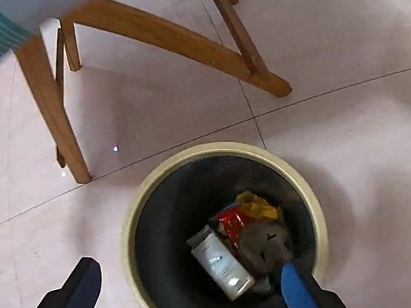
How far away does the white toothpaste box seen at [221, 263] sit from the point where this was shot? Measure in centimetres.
From where the picture was taken, the white toothpaste box seen at [221, 263] is about 47.7 cm away.

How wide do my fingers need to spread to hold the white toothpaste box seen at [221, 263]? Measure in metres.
The real-world width of the white toothpaste box seen at [221, 263] is close to 0.054 m.

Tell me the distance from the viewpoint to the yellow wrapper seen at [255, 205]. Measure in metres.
From where the picture was taken, the yellow wrapper seen at [255, 205] is about 0.491 m away.

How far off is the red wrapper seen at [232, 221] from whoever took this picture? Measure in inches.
Relative to the camera, the red wrapper seen at [232, 221] sits at a depth of 19.7 in.

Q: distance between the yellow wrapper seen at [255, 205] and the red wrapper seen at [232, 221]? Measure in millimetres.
The estimated distance from the red wrapper seen at [232, 221] to the yellow wrapper seen at [255, 205] is 50 mm.

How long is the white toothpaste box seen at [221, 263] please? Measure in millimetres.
Tip to tip, the white toothpaste box seen at [221, 263] measures about 132 mm.

